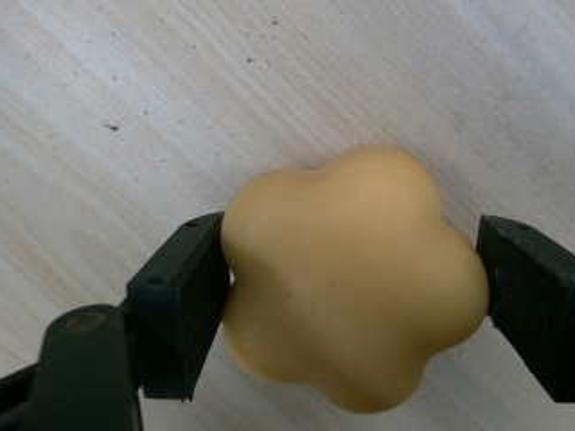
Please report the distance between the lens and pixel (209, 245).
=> 8.0 cm.
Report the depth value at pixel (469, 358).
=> 12.0 cm.
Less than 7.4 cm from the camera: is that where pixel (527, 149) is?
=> No.
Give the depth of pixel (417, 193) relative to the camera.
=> 7.0 cm.
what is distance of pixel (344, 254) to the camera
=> 6.9 cm.
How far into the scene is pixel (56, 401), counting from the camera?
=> 5.1 cm.
